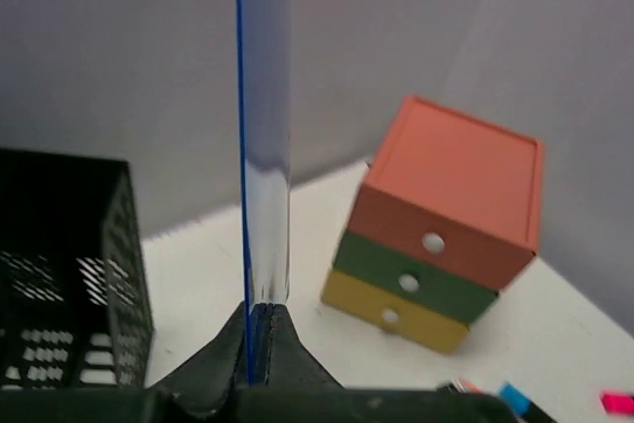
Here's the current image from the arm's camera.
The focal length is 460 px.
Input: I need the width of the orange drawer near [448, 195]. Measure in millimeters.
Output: 181 mm wide.
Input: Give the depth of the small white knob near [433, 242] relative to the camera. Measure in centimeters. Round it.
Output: Roughly 48 cm.
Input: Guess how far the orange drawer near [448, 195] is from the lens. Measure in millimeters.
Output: Its depth is about 480 mm.
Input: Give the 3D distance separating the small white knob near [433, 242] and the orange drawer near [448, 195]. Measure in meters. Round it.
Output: About 0.05 m apart.
